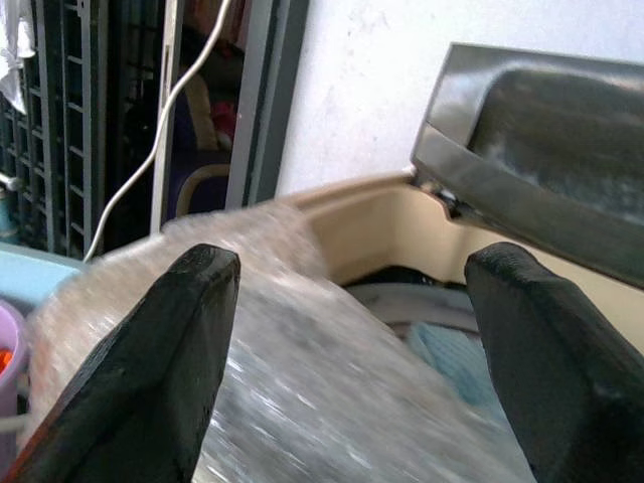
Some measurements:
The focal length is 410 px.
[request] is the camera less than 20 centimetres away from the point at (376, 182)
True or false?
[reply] false
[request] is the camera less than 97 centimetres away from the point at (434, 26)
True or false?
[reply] true
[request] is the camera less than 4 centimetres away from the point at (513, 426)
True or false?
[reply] false
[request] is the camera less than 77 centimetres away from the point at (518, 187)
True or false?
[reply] true
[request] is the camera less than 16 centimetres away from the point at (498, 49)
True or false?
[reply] false
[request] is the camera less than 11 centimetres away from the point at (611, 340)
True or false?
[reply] true
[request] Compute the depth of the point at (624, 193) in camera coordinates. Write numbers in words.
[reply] thirty-two centimetres
